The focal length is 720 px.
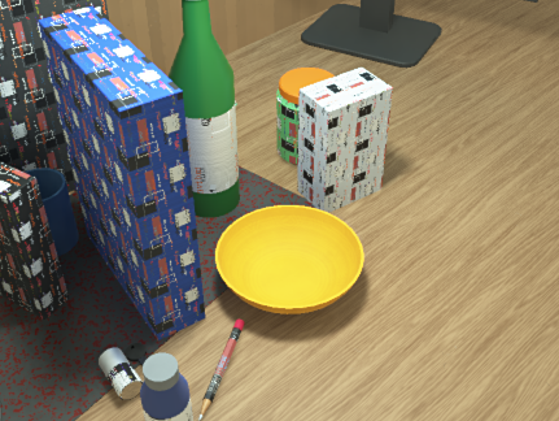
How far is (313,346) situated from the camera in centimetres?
76.9

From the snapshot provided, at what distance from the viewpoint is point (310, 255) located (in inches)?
34.11

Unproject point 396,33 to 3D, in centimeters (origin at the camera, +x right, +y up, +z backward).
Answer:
(20.9, 31.7, -129.5)

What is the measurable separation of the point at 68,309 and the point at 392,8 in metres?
0.795

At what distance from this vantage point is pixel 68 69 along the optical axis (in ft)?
2.232

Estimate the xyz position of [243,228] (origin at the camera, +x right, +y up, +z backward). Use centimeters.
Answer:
(-4.3, -2.1, -86.1)

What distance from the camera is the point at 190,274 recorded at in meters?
0.743

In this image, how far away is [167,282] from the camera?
0.731 meters

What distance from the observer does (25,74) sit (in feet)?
2.754

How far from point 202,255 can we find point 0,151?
27.8 centimetres

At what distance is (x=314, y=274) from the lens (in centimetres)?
84.3

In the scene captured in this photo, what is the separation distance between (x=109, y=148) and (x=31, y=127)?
276 mm

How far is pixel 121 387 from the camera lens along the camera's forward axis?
70.1cm

